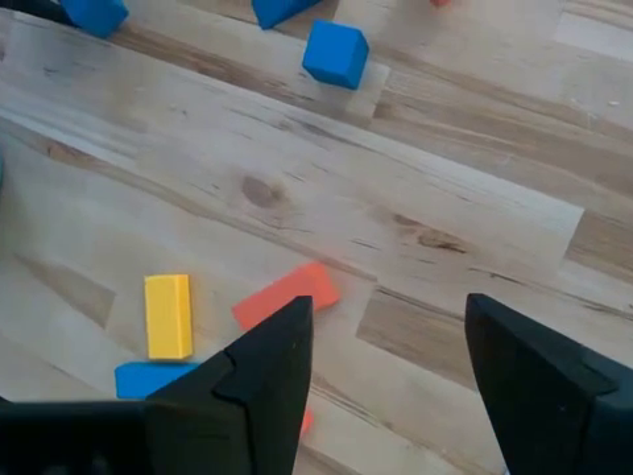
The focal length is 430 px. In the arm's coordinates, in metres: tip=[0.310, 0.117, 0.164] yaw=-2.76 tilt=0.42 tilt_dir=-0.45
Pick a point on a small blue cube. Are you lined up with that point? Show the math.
Small blue cube: pixel (338, 46)
Going straight down, the gripper lands at: (448, 254)
Gap right in the picture ≈ -0.065 m
Gap up in the picture ≈ 0.126 m
Picture right, in the arm's axes = (cos(yaw), sin(yaw)) = (cos(-2.76), sin(-2.76)) = (-0.928, -0.372)
Picture up, in the arm's axes = (-sin(yaw), cos(yaw)) = (0.372, -0.928)
Move = gap right × picture right + gap up × picture up = -0.065 × (-0.928, -0.372) + 0.126 × (0.372, -0.928) = (0.107, -0.093) m
Target = tip + move = (0.310, 0.117) + (0.107, -0.093) = (0.417, 0.024) m
Length of the move = √(0.107² + (-0.093)²) = 0.142 m
Lined up (within 0.02 m)? 0.142 ≥ 0.02, so no
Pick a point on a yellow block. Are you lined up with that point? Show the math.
Yellow block: pixel (168, 288)
Going straight down, the gripper lands at: (448, 254)
Gap right in the picture ≈ -0.194 m
Gap up in the picture ≈ -0.028 m
Picture right, in the arm's axes = (cos(yaw), sin(yaw)) = (cos(-2.76), sin(-2.76)) = (-0.928, -0.372)
Picture up, in the arm's axes = (-sin(yaw), cos(yaw)) = (0.372, -0.928)
Move = gap right × picture right + gap up × picture up = -0.194 × (-0.928, -0.372) + (-0.028) × (0.372, -0.928) = (0.170, 0.098) m
Target = tip + move = (0.310, 0.117) + (0.170, 0.098) = (0.480, 0.215) m
Length of the move = √(0.170² + 0.098²) = 0.196 m
Lined up (within 0.02 m)? 0.196 ≥ 0.02, so no
